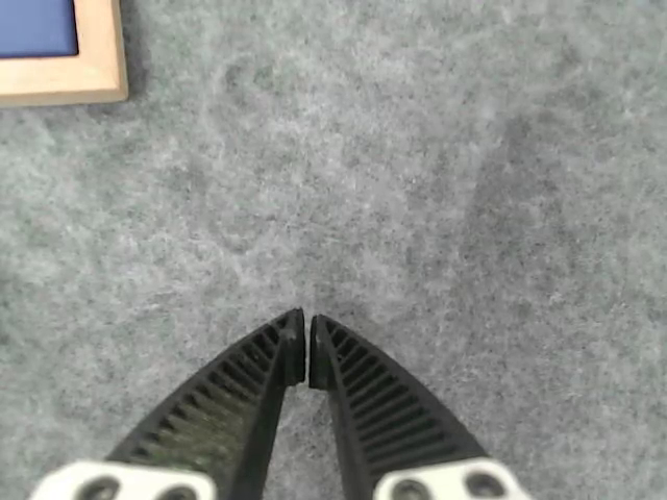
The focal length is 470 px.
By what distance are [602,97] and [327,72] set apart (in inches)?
3.65

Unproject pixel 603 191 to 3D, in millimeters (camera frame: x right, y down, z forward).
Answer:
(90, -17, 156)

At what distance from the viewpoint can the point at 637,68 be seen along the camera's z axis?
161mm

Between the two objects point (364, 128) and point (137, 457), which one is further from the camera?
point (364, 128)

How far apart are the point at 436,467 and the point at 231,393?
4.3cm

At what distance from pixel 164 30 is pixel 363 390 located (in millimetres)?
116

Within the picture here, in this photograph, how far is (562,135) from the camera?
155 mm

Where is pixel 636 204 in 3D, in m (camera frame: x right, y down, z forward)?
(0.102, -0.013, 0.157)

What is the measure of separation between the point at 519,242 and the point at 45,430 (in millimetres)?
146

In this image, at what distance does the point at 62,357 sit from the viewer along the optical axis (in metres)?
0.127

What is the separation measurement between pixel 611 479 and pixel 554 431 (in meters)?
0.024

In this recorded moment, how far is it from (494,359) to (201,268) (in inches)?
3.62

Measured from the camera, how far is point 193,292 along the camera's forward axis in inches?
5.26

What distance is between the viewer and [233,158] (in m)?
0.139

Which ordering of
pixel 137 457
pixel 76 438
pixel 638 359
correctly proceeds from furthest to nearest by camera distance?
pixel 638 359, pixel 76 438, pixel 137 457

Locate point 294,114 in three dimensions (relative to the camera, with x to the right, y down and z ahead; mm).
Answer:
(-10, -39, 143)

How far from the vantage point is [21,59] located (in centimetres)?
12.2

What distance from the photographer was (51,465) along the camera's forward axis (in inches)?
4.88

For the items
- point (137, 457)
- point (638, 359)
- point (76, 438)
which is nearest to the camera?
point (137, 457)

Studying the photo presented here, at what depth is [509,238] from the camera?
0.149 metres

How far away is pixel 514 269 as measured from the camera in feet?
0.488

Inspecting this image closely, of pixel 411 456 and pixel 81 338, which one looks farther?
pixel 81 338
